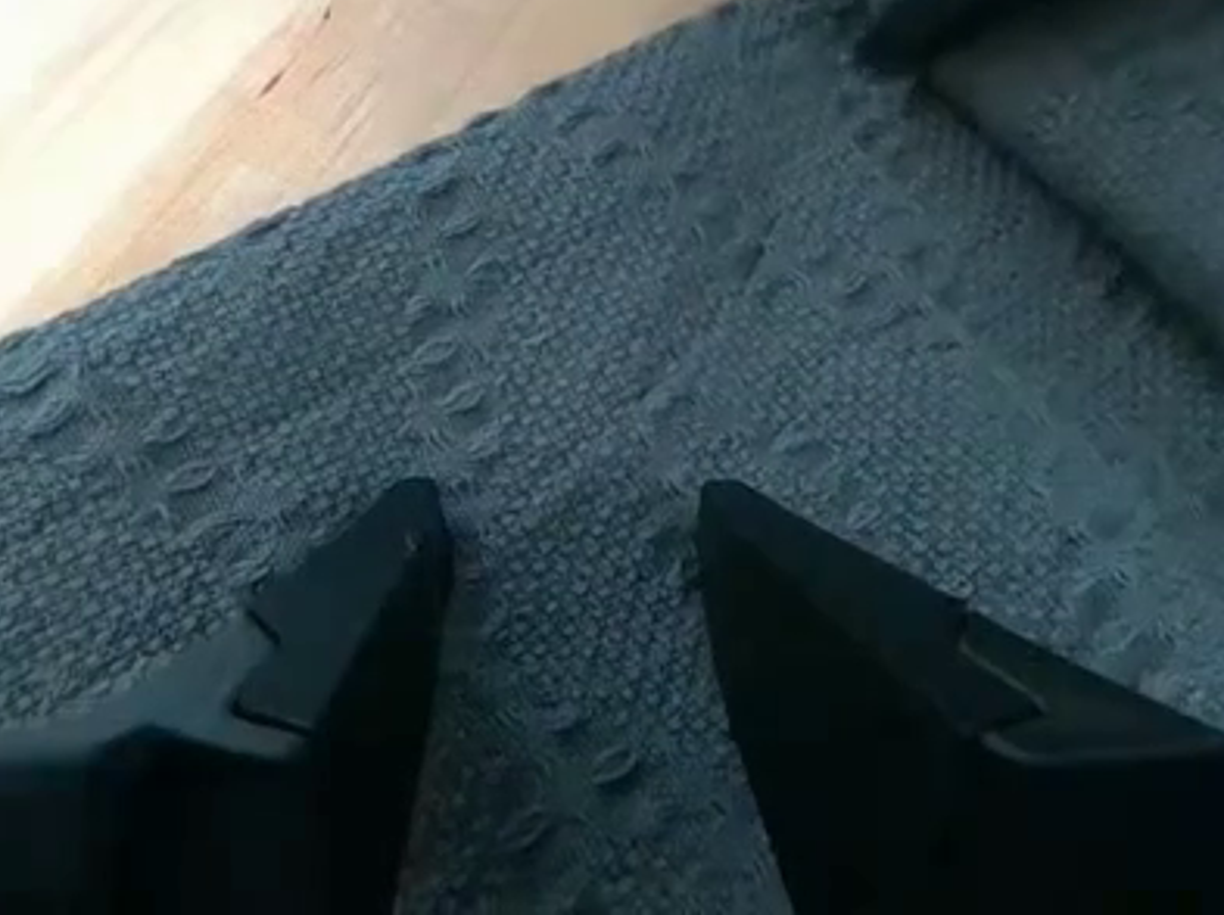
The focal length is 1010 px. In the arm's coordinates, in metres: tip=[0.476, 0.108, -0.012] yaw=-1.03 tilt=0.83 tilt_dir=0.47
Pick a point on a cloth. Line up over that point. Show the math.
Cloth: at (864, 290)
Going straight down, the gripper lands at: (574, 554)
Gap right in the image ≈ 0.040 m
Gap up in the image ≈ 0.036 m
Image right, in the arm's axes = (cos(yaw), sin(yaw)) = (cos(-1.03), sin(-1.03)) = (0.515, -0.857)
Image up, in the arm's axes = (-sin(yaw), cos(yaw)) = (0.857, 0.515)
Move = gap right × image right + gap up × image up = 0.040 × (0.515, -0.857) + 0.036 × (0.857, 0.515) = (0.051, -0.016) m
Target = tip + move = (0.476, 0.108) + (0.051, -0.016) = (0.527, 0.092) m
Distance to move = √(0.051² + (-0.016)²) = 0.053 m
Lined up to begin with (within 0.02 m)? 0.053 ≥ 0.02, so no
